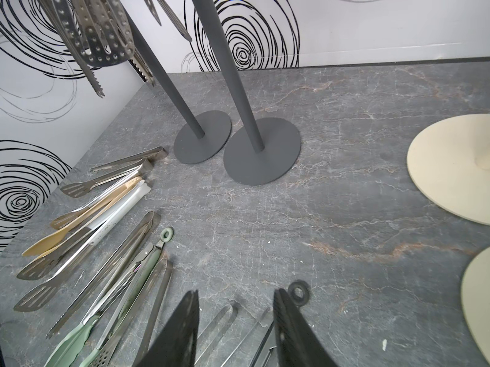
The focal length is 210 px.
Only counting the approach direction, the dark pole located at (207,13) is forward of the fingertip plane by 18.8 centimeters.
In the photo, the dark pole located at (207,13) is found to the left of the gripper.
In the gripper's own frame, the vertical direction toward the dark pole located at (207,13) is up.
